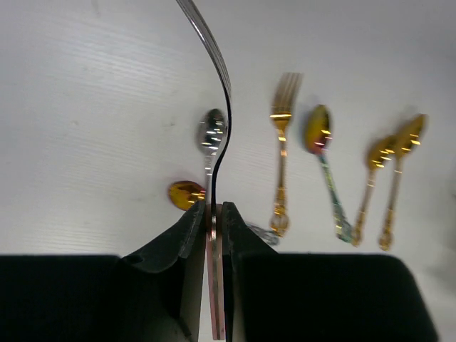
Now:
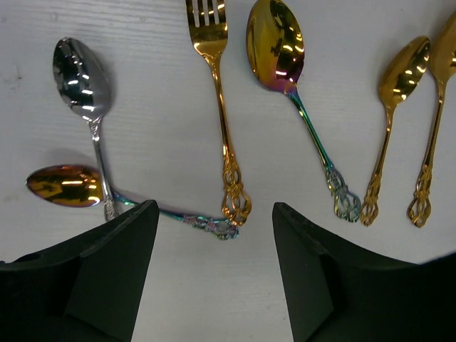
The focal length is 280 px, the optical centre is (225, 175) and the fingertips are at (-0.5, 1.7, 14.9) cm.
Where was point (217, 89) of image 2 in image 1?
[280, 147]
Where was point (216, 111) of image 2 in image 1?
[277, 160]
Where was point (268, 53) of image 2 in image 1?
[315, 133]
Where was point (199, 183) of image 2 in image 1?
[259, 204]
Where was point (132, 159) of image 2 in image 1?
[225, 183]
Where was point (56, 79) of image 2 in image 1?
[200, 129]
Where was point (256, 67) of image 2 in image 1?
[307, 138]
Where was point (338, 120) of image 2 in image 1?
[343, 175]
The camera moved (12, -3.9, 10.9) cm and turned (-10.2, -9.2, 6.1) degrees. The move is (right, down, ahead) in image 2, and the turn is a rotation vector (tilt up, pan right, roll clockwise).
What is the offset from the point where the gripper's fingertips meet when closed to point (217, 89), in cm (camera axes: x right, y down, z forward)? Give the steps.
Match in image 1: (280, 147)
Lens distortion: small
Corrected for the turn = (280, 147) rotated by (10.2, 9.2, -6.1) degrees = (325, 84)
Shift in x = 325 − 217 = 108 px
Pixels from centre = 325 − 225 = 100 px
Depth = (focal length × move right − pixels from centre × move ahead) ÷ shift = (280 × 12 − 100 × 10.9) ÷ 108 = (3360 − 1090) ÷ 108 = 2270 ÷ 108 = 21.0 cm
Right of the camera = (x − centre x) × depth ÷ focal length = (217 − 225) × 21.0 ÷ 280 = -0.6 cm
Down from the camera = (y − centre y) × depth ÷ focal length = (89 − 175) × 21.0 ÷ 280 = -6.5 cm
Offset = (right, down, depth) − fingertips = (-0.6, -6.5, 21.0) − (-0.5, 1.7, 14.9) = (-0.1, -8.2, 6.1) cm
Between the fingers? no
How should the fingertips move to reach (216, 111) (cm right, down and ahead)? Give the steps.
Match in image 1: (277, 160)
Lens distortion: small
Corrected for the turn = (277, 160) rotated by (10.2, 9.2, -6.1) degrees = (323, 99)
Shift in x = 323 − 216 = 107 px
Pixels from centre = 323 − 225 = 98 px
Depth = (focal length × move right − pixels from centre × move ahead) ÷ shift = (280 × 12 − 98 × 10.9) ÷ 107 = (3360 − 1068.2) ÷ 107 = 2291.8 ÷ 107 = 21.4 cm
Right of the camera = (x − centre x) × depth ÷ focal length = (216 − 225) × 21.4 ÷ 280 = -0.7 cm
Down from the camera = (y − centre y) × depth ÷ focal length = (111 − 175) × 21.4 ÷ 280 = -4.9 cm
Offset = (right, down, depth) − fingertips = (-0.7, -4.9, 21.4) − (-0.5, 1.7, 14.9) = (-0.2, -6.6, 6.5) cm
Between the fingers? no
